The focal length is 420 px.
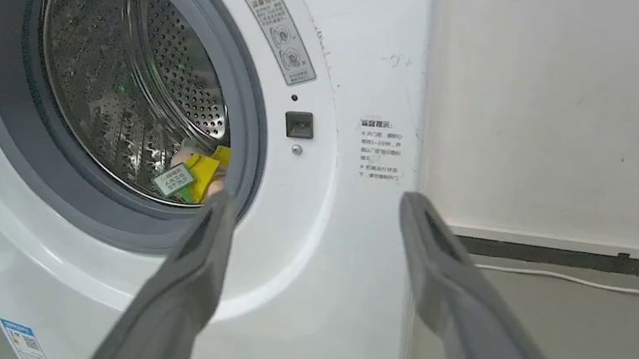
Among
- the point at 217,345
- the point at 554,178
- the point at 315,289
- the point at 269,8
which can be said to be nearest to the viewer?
the point at 269,8

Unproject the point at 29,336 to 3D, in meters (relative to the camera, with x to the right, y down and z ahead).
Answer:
(-0.443, 0.240, 0.605)

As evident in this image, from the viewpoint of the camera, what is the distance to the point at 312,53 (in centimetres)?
30.4

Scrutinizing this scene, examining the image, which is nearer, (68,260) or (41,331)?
(68,260)

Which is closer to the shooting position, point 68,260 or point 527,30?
point 68,260

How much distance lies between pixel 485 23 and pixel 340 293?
577 millimetres

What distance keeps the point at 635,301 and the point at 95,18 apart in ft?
3.26

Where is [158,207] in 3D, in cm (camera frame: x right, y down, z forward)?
(-21.0, 3.6, 52.7)

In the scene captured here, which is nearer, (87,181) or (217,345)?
(217,345)

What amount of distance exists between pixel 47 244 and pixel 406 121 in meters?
0.48

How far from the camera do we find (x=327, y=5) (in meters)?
0.27

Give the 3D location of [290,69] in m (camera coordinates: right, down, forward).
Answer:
(-0.023, -0.085, 0.316)

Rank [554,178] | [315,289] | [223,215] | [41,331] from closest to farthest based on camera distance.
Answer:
[223,215] < [315,289] < [41,331] < [554,178]

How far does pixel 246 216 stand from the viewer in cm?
39.7

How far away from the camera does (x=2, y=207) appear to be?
503 millimetres

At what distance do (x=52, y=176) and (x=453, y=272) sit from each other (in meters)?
0.52

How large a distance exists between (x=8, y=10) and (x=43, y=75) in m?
0.10

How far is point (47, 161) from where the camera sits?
18.95 inches

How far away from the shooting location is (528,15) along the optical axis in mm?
700

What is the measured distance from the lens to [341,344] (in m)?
0.41

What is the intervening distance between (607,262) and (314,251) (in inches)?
29.53

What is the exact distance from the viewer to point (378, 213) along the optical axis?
1.070 feet

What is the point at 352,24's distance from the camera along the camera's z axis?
0.888ft
